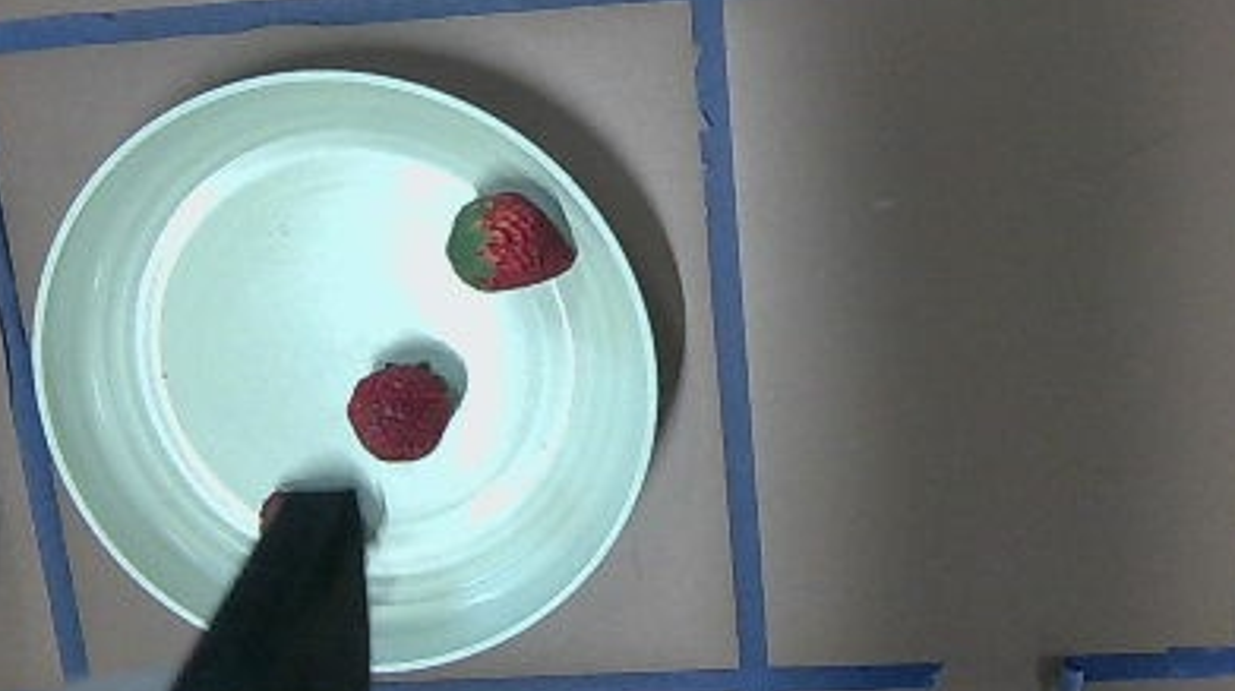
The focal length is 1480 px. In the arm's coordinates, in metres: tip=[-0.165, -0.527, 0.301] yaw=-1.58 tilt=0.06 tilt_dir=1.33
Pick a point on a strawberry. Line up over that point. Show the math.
Strawberry: at (506, 247)
Going straight down, the gripper lands at: (812, 108)
Gap right in the image: about -0.091 m
Gap up in the image: about -0.037 m
Image right, in the arm's axes = (cos(yaw), sin(yaw)) = (cos(-1.58), sin(-1.58)) = (-0.009, -1.000)
Image up, in the arm's axes = (-sin(yaw), cos(yaw)) = (1.000, -0.009)
Move = gap right * image right + gap up * image up = -0.091 * (-0.009, -1.000) + (-0.037) * (1.000, -0.009) = (-0.036, 0.091) m
New position = tip + move = (-0.165, -0.527) + (-0.036, 0.091) = (-0.201, -0.436) m
Distance to move = sqrt((-0.036)^2 + 0.091^2) = 0.098 m
Lined up already (within 0.02 m)? 0.098 >= 0.02, so no
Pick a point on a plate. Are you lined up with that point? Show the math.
Plate: at (247, 257)
Going straight down, the gripper lands at: (812, 108)
Gap right in the image: about -0.180 m
Gap up in the image: about -0.046 m
Image right, in the arm's axes = (cos(yaw), sin(yaw)) = (cos(-1.58), sin(-1.58)) = (-0.009, -1.000)
Image up, in the arm's axes = (-sin(yaw), cos(yaw)) = (1.000, -0.009)
Move = gap right * image right + gap up * image up = -0.180 * (-0.009, -1.000) + (-0.046) * (1.000, -0.009) = (-0.044, 0.180) m
New position = tip + move = (-0.165, -0.527) + (-0.044, 0.180) = (-0.209, -0.347) m
Distance to move = sqrt((-0.044)^2 + 0.180^2) = 0.185 m
Lined up (within 0.02 m)? 0.185 >= 0.02, so no
